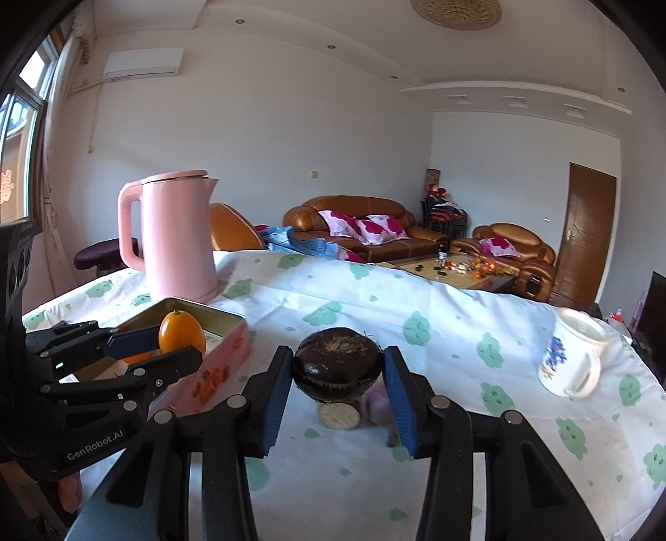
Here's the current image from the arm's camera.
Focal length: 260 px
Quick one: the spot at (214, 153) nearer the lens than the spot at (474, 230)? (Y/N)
Y
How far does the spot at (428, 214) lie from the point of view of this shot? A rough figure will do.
3.8m
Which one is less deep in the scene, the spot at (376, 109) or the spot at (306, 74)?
the spot at (306, 74)
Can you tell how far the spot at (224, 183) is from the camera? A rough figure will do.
2.2m
